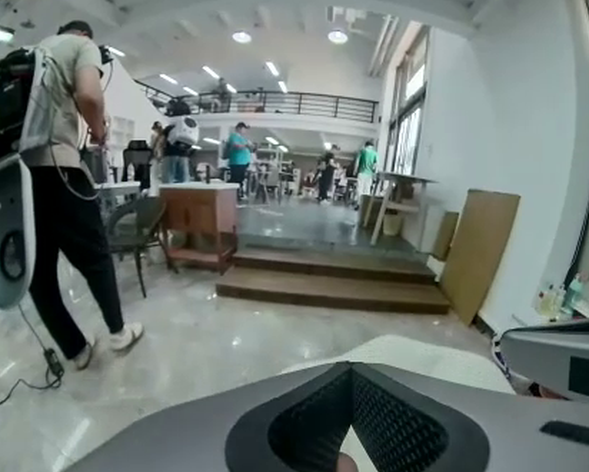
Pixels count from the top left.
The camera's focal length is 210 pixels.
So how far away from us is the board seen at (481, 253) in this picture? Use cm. 119.7 cm.
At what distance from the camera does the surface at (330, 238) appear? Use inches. 89.9 in.
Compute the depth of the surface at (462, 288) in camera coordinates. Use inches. 52.9 in.
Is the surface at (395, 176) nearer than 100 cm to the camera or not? No.
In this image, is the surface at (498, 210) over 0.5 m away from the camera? Yes.
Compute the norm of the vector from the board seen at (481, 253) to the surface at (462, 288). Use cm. 33.3 cm.
